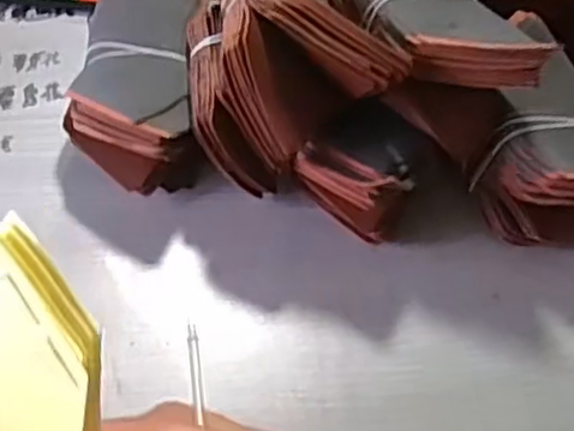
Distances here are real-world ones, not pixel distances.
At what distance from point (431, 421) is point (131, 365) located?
15.2 cm

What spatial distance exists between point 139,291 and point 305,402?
4.22 inches

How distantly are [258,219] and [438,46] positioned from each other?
150 millimetres

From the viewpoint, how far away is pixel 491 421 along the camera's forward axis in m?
0.411

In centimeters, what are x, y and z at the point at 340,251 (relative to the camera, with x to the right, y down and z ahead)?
(3.1, 2.0, 46.9)

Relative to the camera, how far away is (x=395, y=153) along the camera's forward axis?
0.434 m

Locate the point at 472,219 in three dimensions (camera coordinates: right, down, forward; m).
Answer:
(0.111, 0.001, 0.483)

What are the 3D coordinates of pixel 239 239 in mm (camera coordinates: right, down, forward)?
(-29, 13, 464)

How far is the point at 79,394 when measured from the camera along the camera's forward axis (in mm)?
276

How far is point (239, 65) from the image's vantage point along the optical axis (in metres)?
0.400

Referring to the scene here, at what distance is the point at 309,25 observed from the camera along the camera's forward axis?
1.299 feet

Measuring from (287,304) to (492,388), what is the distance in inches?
4.47

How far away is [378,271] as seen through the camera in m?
0.462

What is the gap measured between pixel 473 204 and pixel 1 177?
28.9cm

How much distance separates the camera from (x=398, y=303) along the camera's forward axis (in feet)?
1.476

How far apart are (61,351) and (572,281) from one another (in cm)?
31.6

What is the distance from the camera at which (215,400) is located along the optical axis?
1.313 ft

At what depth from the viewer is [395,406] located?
41.3 cm
